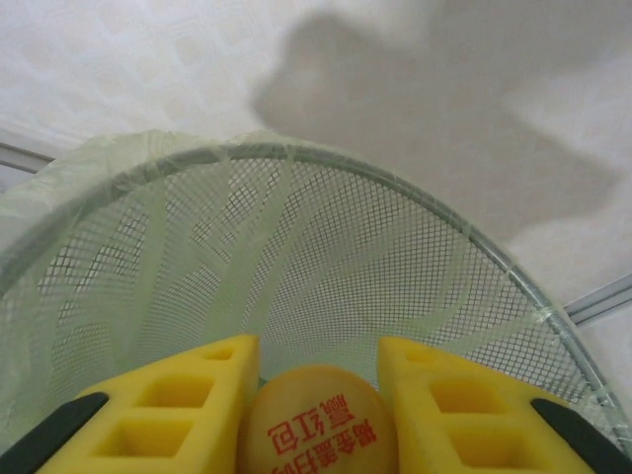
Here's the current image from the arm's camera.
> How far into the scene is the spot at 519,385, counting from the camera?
That's 6.8cm.
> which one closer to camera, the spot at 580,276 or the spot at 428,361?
The spot at 428,361 is in front.
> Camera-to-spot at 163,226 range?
It's about 16.1cm away.
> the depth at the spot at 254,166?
The camera is 17.7cm from the spot at 254,166.
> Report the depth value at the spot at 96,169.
Somewhere near 12.7cm.
